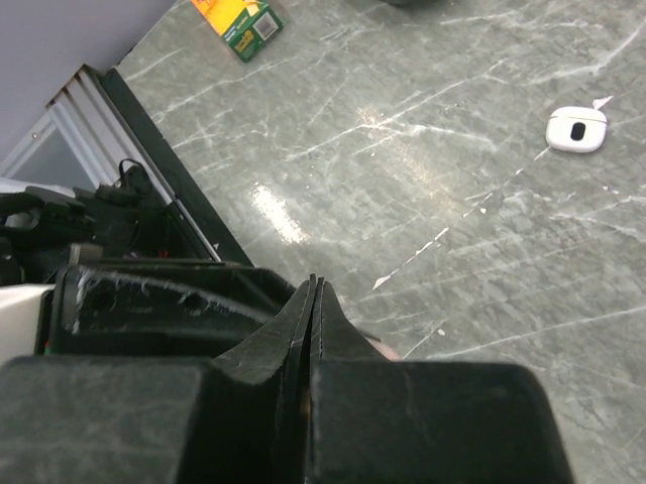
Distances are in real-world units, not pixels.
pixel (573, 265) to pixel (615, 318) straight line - 6.4 cm.
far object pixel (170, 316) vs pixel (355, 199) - Pixel (355, 199).
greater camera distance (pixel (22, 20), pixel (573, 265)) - Pixel (22, 20).
